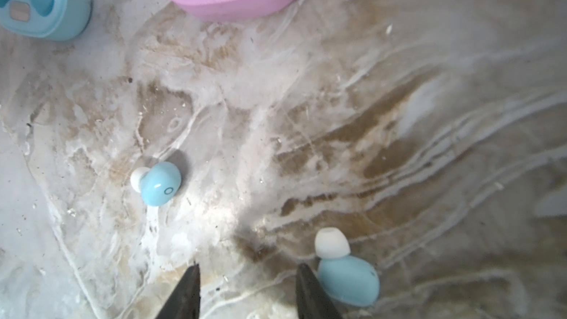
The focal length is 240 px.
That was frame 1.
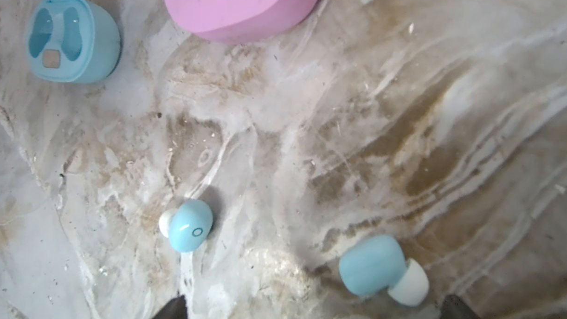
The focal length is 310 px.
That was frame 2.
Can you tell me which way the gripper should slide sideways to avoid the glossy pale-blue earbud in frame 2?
Right.
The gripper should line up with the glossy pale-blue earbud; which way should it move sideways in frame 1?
Left.
